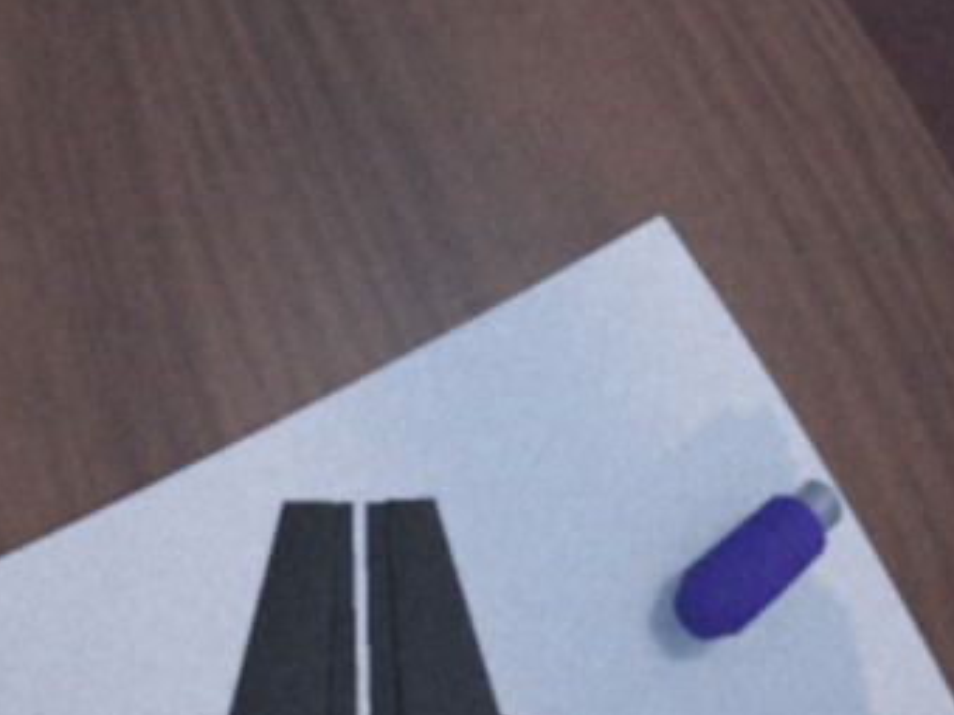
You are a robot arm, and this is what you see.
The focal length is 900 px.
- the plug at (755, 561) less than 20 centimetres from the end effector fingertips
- yes
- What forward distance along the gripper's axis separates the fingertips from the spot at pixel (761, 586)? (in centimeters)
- about 7.7 centimetres
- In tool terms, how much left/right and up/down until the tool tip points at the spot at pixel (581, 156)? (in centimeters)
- right: 6.5 centimetres, up: 2.0 centimetres
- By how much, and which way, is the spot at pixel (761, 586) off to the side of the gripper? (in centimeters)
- right: 9.3 centimetres
